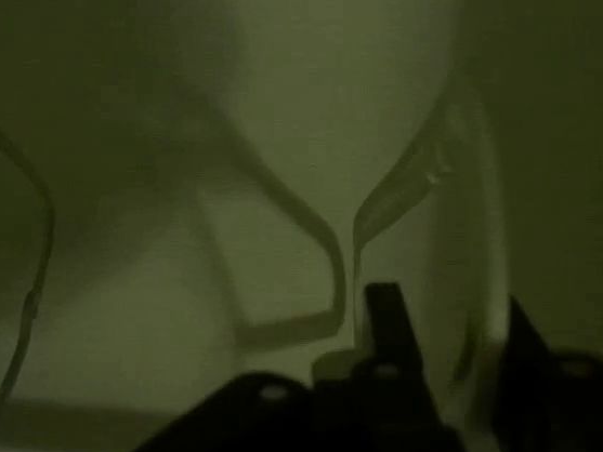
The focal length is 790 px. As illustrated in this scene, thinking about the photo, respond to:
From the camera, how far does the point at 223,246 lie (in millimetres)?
578

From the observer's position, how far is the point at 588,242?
0.543 metres

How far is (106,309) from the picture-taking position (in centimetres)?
58.2

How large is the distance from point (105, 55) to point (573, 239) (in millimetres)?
362

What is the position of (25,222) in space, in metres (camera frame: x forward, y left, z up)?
(0.588, 0.205, 0.003)

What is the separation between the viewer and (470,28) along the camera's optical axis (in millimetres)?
570

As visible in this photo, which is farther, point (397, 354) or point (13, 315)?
point (13, 315)

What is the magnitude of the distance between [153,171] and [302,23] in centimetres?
15.5

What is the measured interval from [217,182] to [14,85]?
0.170 meters

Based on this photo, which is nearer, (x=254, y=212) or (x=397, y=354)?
(x=397, y=354)

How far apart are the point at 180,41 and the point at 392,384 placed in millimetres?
505

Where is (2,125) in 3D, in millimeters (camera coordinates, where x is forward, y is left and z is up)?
(594, 224, 75)

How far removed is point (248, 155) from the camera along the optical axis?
0.581m

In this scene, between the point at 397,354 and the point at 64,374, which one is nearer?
the point at 397,354

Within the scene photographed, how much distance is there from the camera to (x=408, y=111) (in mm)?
572

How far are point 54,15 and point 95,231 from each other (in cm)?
16.7

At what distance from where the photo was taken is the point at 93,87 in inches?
23.30

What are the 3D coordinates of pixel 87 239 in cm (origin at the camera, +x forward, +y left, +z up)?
(58.5, 15.8, -1.0)

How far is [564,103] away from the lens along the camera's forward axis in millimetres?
556

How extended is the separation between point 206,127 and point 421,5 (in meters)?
0.179

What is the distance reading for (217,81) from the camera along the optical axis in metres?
0.586
